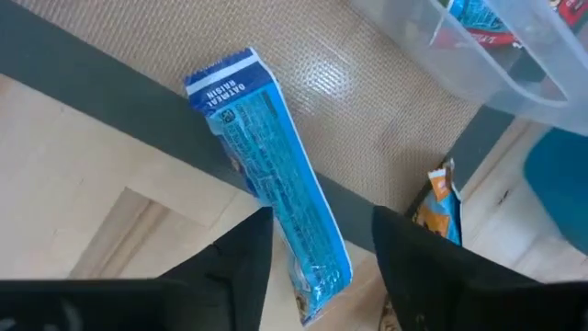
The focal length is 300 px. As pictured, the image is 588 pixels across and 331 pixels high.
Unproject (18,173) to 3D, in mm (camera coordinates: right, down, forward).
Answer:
(-114, 3, 122)

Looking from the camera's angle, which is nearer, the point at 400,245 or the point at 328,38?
the point at 400,245

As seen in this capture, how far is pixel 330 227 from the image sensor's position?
0.444 feet

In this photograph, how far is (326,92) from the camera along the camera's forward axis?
0.141 m

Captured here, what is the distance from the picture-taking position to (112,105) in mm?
122

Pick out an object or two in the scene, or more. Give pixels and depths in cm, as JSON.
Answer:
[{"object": "tan bar", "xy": [436, 198], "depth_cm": 14.8}]

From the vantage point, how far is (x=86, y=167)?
0.127 metres

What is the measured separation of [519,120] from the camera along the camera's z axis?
0.589 ft

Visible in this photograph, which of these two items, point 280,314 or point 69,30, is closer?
point 69,30

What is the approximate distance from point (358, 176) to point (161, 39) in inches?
4.42

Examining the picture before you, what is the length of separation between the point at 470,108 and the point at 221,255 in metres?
0.158

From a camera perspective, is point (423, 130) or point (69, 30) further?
point (423, 130)

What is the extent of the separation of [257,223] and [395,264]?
0.042 m

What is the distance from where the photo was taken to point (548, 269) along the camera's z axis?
9.11 inches

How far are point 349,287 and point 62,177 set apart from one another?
162 millimetres

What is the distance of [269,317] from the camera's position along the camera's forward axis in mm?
178

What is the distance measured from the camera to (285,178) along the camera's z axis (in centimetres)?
12.2

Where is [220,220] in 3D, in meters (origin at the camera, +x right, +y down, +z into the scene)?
(-0.038, 0.026, 0.149)
